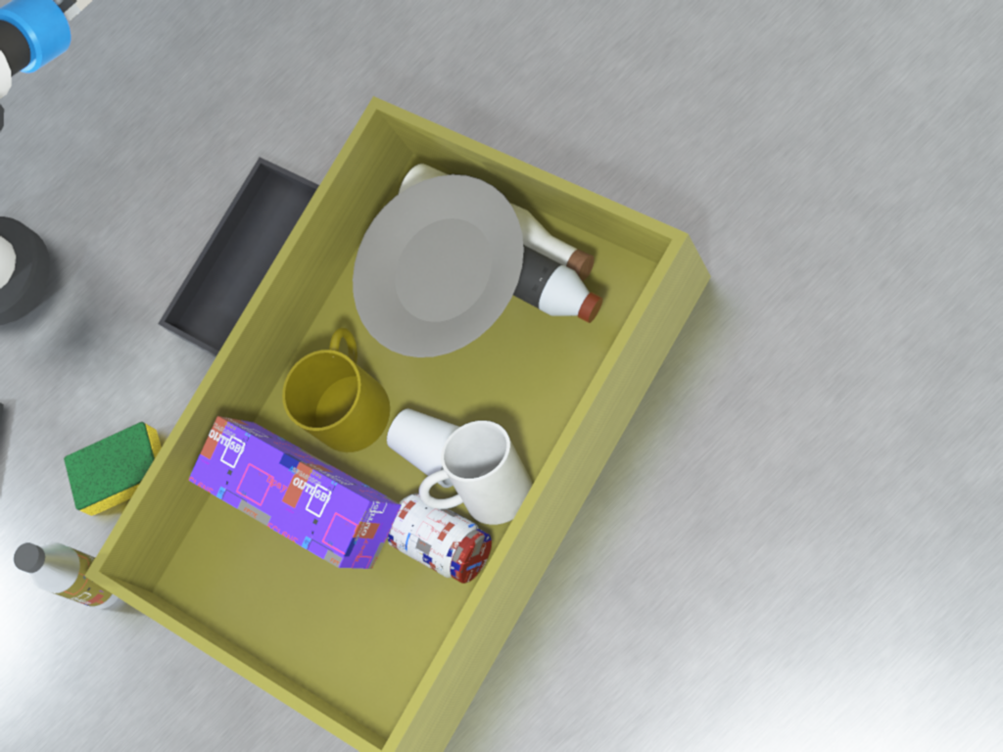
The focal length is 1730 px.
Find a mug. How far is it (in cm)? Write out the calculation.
Pixel: (332, 396)
Endpoints: (305, 356), (374, 441)
Size in pixels = sqrt((374 - 305)**2 + (441 - 356)**2) = 109 px
Physical size ~ 11.9 cm
Depth = focal length * physical size / size in pixels = 1730 * 11.9 / 109 = 188.9 cm
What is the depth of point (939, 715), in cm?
162.4
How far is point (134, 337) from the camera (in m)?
2.027
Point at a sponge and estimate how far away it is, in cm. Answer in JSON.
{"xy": [112, 468], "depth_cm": 194.2}
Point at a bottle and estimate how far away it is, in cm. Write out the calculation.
Pixel: (554, 288)
Endpoints: (521, 271), (598, 311)
Size in pixels = sqrt((598 - 521)**2 + (311 - 271)**2) = 87 px
Physical size ~ 9.0 cm
Depth = focal length * physical size / size in pixels = 1730 * 9.0 / 87 = 179.0 cm
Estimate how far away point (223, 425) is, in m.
1.795
